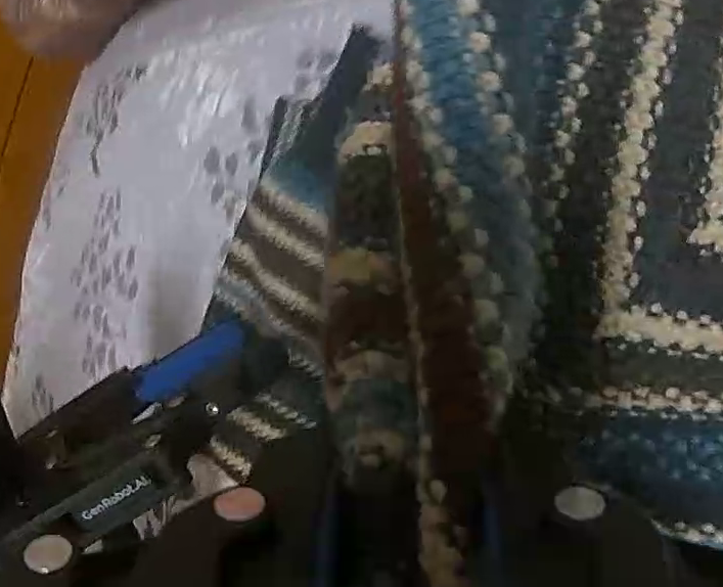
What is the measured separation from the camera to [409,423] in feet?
0.347

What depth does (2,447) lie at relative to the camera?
0.679ft

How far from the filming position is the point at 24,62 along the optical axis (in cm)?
163.4

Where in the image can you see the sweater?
(612, 137)

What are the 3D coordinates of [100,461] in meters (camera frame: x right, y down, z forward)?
(-0.093, 0.061, 0.205)

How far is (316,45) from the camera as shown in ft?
1.397

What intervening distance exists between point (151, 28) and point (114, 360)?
37.6cm

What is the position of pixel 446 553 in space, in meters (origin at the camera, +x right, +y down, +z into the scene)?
(0.013, 0.044, 0.098)

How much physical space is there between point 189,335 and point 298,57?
0.228m

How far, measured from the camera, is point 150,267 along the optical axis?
0.548 m

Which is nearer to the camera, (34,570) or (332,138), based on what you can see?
(34,570)

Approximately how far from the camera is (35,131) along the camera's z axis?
5.529 feet

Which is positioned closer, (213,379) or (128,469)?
(128,469)

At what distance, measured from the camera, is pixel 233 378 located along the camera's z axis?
0.777 feet

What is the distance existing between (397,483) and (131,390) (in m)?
0.216

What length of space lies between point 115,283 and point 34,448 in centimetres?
37.0

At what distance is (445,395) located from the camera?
0.345 feet

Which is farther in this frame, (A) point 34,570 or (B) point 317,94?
(B) point 317,94
